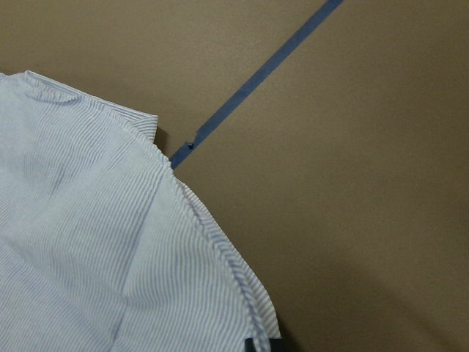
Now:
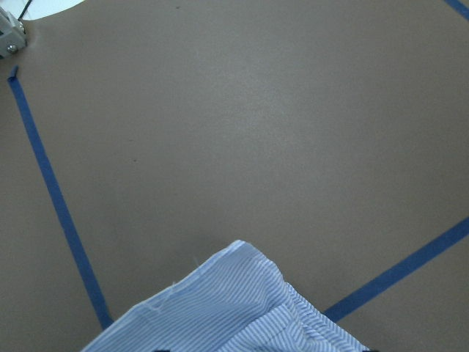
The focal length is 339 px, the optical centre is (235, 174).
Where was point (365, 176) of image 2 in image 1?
[223, 14]
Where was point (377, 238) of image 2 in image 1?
[236, 60]
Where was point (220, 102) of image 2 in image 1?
out of view
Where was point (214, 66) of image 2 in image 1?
out of view
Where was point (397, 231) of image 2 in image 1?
[252, 48]
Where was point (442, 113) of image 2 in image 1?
out of view
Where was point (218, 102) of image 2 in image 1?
out of view
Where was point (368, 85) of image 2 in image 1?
out of view
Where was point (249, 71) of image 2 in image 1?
out of view
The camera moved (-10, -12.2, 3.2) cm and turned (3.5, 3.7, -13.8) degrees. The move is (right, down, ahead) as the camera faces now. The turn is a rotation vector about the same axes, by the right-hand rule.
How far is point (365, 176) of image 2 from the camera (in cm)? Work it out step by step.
Match in image 1: (223, 14)
Lens distortion: small
Corrected for the turn = (223, 14) rotated by (-3.5, -3.7, 13.8) degrees = (237, 37)
Shift in y = 37 - 176 = -139 px
Pixels from centre = 37 - 174 = -137 px
Depth = (focal length * move down - pixels from centre * move ahead) / shift = (339 * (-12.2) - (-137) * 3.2) / (-139) = (-4135.8 - (-438.4)) / (-139) = -3697.4 / (-139) = 26.6 cm
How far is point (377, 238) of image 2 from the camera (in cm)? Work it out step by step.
Match in image 1: (236, 60)
Lens distortion: small
Corrected for the turn = (236, 60) rotated by (-3.5, -3.7, 13.8) degrees = (239, 83)
Shift in y = 83 - 238 = -155 px
Pixels from centre = 83 - 174 = -91 px
Depth = (focal length * move down - pixels from centre * move ahead) / shift = (339 * (-12.2) - (-91) * 3.2) / (-155) = (-4135.8 - (-291.2)) / (-155) = -3844.6 / (-155) = 24.8 cm
